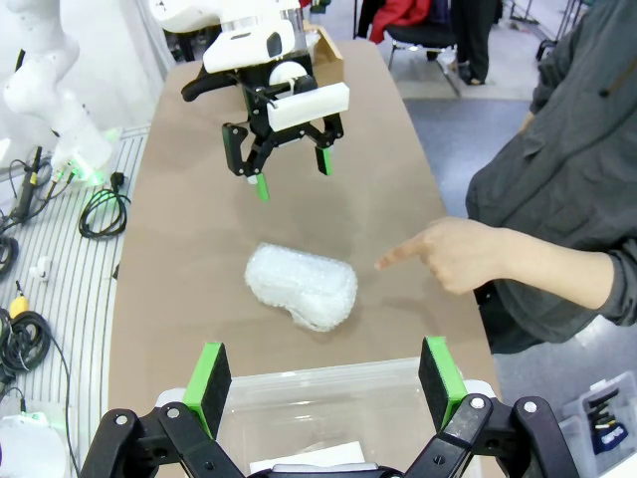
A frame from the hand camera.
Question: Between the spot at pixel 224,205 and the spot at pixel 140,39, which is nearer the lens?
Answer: the spot at pixel 224,205

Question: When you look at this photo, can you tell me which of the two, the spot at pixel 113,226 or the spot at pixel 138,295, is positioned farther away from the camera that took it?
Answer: the spot at pixel 113,226

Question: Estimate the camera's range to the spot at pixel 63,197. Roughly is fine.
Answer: about 0.87m

